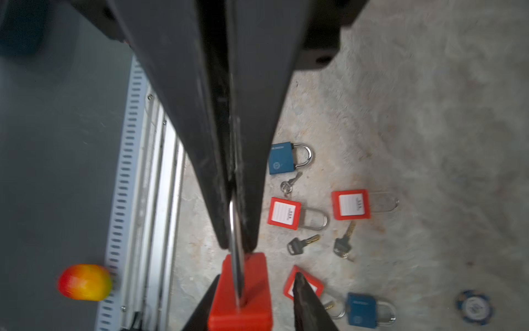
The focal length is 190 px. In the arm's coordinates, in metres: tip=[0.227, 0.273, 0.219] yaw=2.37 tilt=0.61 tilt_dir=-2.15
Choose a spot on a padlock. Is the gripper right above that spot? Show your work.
Padlock: pixel (248, 303)
Where the gripper would land: (252, 284)
Gap right in the picture ~ 0.002 m
Gap up in the picture ~ 0.005 m, after correcting for the viewing angle (in raw pixels, the point is below the landing spot)
Picture right, in the arm's axes = (cos(yaw), sin(yaw)) = (cos(2.37), sin(2.37)) = (-0.717, 0.697)
Picture up, in the arm's axes = (-sin(yaw), cos(yaw)) = (-0.697, -0.717)
Move = gap right * picture right + gap up * picture up = 0.002 * (-0.717, 0.697) + 0.005 * (-0.697, -0.717) = (-0.005, -0.002) m
Target = tip + move = (0.227, 0.273) + (-0.005, -0.002) = (0.222, 0.271) m
Distance to move = sqrt((-0.005)**2 + (-0.002)**2) = 0.005 m
Lined up (within 0.02 m)? 0.005 < 0.02, so yes
